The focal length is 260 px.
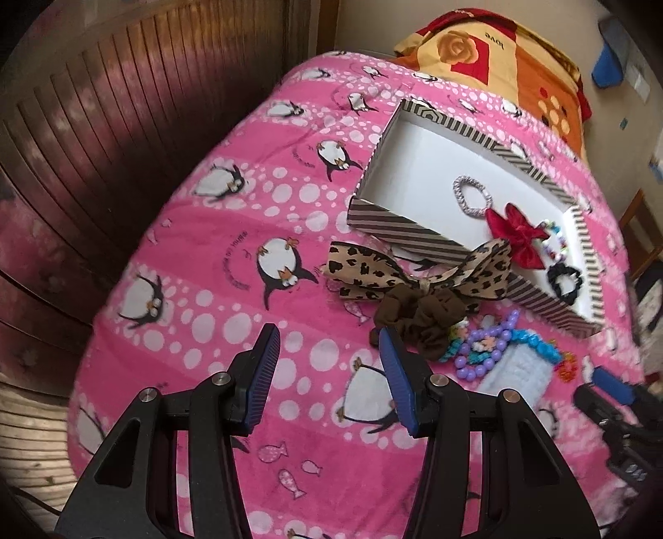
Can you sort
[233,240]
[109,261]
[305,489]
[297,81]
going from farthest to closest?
[297,81]
[109,261]
[233,240]
[305,489]

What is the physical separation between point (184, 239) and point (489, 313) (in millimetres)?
279

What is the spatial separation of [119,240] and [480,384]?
1.482 feet

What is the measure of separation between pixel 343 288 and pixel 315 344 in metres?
0.045

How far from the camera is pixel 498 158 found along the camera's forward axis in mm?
290

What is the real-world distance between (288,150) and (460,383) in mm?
273

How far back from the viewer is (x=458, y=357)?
0.165 meters

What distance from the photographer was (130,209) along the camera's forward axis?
0.277 meters

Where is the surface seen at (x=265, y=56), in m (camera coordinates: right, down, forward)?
(-0.142, -0.487, 0.411)

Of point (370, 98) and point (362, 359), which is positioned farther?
point (370, 98)

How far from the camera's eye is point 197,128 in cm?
35.3

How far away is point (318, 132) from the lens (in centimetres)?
26.9

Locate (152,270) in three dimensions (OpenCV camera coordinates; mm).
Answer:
(-150, -1, 182)

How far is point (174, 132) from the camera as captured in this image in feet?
0.991

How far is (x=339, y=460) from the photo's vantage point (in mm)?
137

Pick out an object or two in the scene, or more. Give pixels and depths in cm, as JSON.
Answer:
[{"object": "pink penguin blanket", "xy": [232, 265], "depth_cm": 19.2}]

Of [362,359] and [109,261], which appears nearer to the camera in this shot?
[362,359]

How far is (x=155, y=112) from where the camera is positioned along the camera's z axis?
24.3 centimetres
